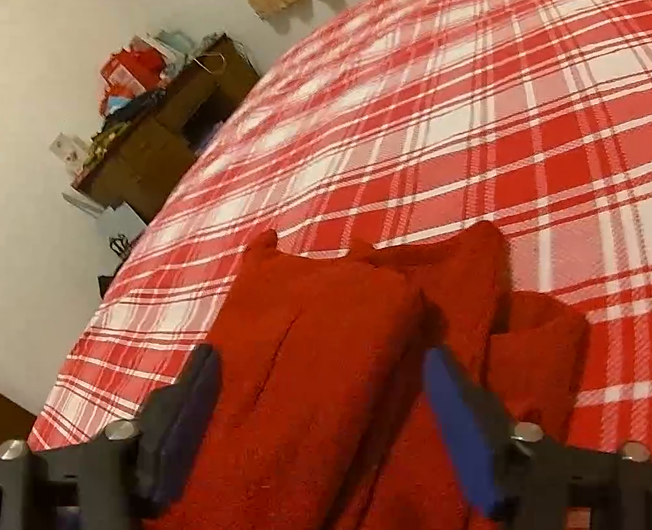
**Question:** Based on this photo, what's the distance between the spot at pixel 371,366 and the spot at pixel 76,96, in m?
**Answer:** 2.50 m

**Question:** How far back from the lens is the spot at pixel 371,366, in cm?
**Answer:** 18 cm

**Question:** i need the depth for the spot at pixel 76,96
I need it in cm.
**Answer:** 189 cm

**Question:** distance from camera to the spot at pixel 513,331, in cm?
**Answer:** 18 cm

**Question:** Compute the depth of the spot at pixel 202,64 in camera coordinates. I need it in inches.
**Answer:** 77 in

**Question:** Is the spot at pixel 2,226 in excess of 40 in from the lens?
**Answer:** Yes

